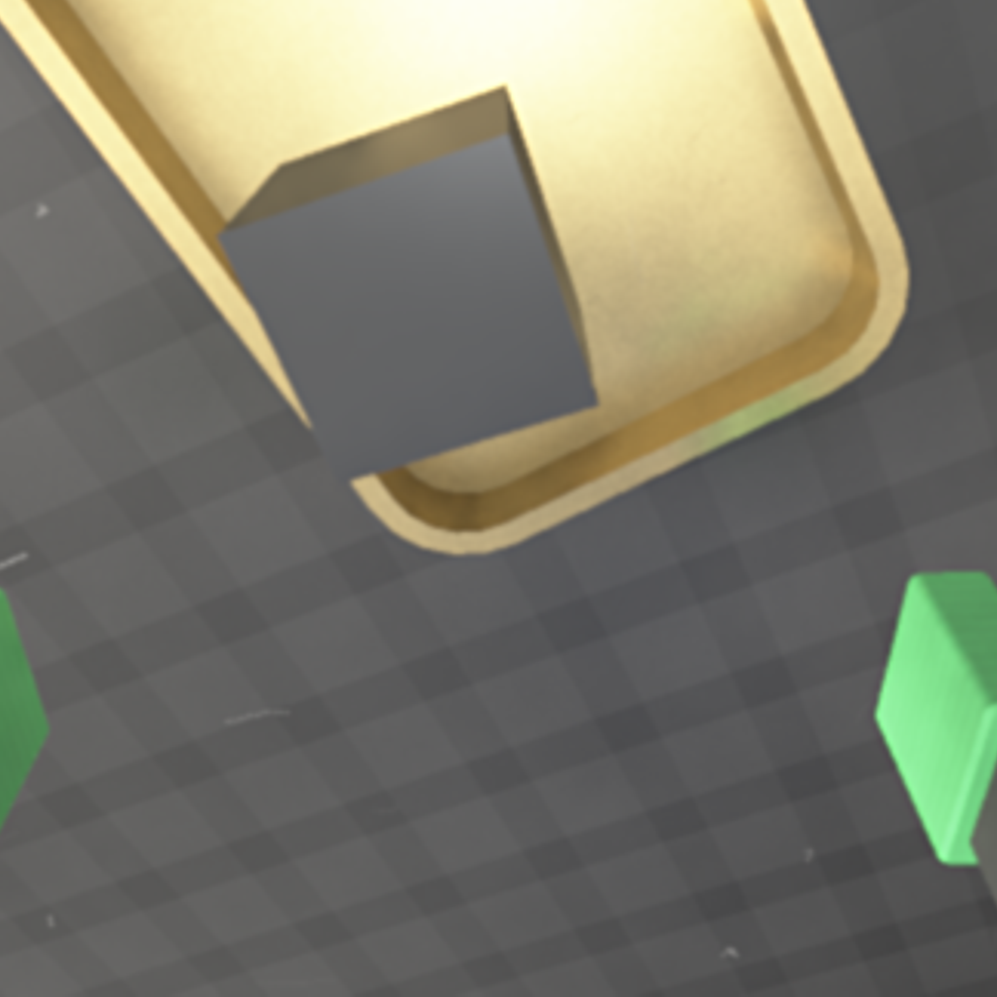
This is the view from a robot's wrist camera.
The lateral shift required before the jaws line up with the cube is 0.3 centimetres to the left.
